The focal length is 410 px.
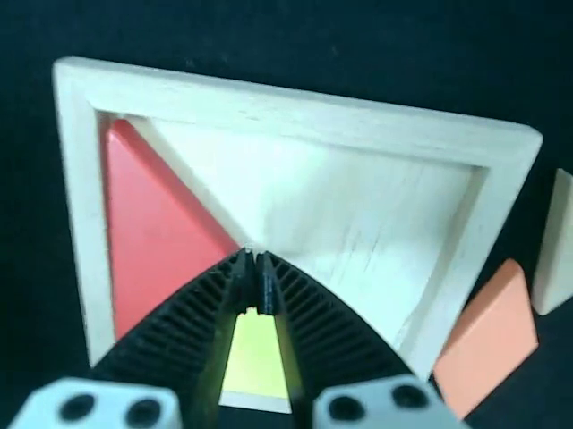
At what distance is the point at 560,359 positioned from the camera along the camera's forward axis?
150 millimetres

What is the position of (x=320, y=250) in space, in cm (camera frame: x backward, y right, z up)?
(-12.8, 1.3, -1.3)

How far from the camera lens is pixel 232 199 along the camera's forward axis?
0.119 metres

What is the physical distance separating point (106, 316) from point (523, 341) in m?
0.143

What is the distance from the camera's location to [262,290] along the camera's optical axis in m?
0.116

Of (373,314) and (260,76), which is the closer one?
(260,76)

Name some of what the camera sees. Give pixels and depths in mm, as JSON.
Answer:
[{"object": "yellow triangle", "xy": [255, 358], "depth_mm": 146}, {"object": "red triangle", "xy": [148, 232], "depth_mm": 120}, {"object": "square wooden tray", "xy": [295, 111], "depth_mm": 103}]

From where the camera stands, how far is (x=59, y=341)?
5.92 inches

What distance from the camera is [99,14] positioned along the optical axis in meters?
0.097

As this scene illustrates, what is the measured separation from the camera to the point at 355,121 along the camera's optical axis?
10.4 centimetres

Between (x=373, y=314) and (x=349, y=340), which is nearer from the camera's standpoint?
(x=349, y=340)

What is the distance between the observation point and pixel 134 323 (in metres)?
0.138

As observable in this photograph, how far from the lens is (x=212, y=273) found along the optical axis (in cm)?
11.4

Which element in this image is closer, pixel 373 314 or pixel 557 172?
pixel 557 172

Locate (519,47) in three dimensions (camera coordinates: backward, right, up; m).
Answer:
(-0.098, 0.058, 0.039)

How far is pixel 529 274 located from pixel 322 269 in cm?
6.6

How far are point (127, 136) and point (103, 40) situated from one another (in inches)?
0.93
